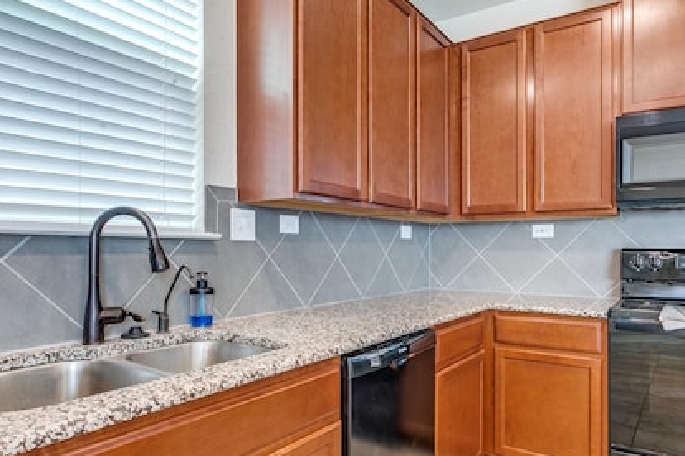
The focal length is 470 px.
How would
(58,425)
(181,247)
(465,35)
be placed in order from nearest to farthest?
(58,425)
(181,247)
(465,35)

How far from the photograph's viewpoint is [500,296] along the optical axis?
2.83 metres

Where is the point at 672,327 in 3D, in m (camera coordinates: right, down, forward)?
(1.34, 0.41, 1.86)

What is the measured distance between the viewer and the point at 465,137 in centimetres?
276

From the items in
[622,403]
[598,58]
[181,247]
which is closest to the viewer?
[181,247]

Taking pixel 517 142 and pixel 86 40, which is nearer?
pixel 86 40

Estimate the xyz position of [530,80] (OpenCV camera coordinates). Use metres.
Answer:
(1.01, -0.79, 2.54)

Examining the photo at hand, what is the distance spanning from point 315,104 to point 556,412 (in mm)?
1796

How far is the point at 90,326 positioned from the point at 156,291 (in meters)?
0.26

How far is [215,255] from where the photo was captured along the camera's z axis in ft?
5.90

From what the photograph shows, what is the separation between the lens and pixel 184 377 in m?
1.04

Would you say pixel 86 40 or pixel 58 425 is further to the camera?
pixel 86 40

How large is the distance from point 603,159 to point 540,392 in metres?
1.19

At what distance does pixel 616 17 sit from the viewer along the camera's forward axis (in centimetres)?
229

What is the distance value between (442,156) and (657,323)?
1.35 m

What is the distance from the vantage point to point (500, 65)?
8.67ft

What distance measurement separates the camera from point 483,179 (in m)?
2.68

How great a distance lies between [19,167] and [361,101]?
1.26 m

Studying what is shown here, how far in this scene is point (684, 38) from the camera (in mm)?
2123

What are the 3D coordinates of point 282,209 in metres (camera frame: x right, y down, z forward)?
(-0.26, -0.08, 2.07)

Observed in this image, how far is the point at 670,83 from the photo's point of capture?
215 centimetres

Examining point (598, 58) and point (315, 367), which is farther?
point (598, 58)

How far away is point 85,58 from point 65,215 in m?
0.49
